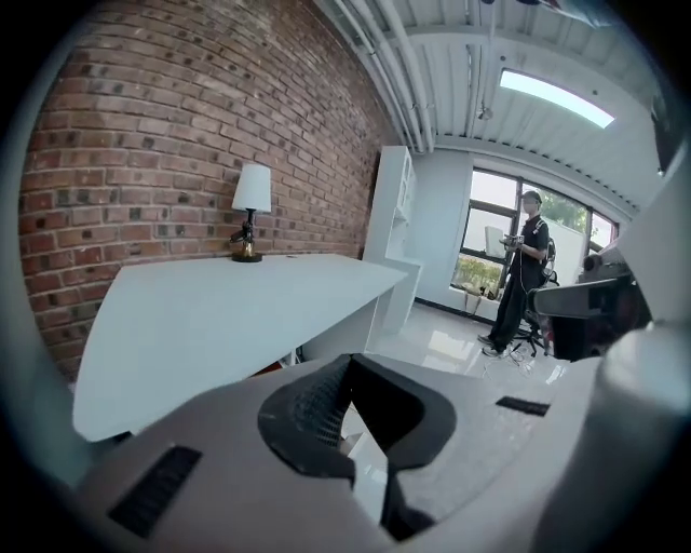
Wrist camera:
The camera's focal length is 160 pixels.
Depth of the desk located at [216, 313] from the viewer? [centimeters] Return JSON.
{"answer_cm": 26.1}

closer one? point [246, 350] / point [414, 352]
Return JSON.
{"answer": "point [246, 350]"}

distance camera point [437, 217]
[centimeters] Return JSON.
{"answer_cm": 247.4}

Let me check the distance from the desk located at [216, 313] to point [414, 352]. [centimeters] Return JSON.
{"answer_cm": 161.2}

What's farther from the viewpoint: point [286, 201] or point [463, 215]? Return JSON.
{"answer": "point [463, 215]"}

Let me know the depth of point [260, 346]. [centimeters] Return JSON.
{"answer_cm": 21.9}

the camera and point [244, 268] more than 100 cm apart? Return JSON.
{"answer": false}

